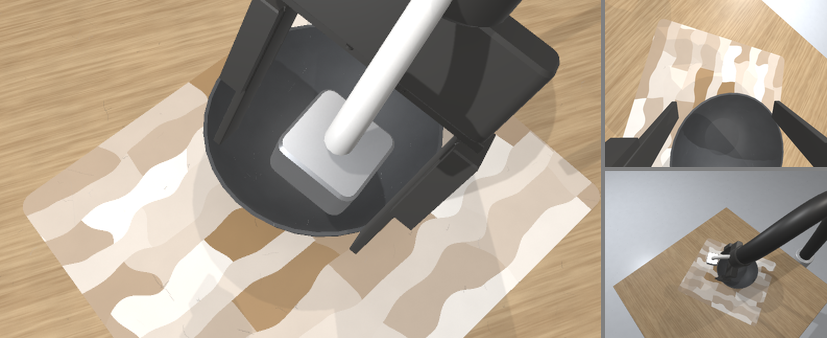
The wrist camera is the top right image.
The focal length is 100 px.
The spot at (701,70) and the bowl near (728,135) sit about 0.161 m from each other.
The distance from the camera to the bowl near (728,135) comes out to 0.232 m.
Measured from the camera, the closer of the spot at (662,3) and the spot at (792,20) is the spot at (662,3).
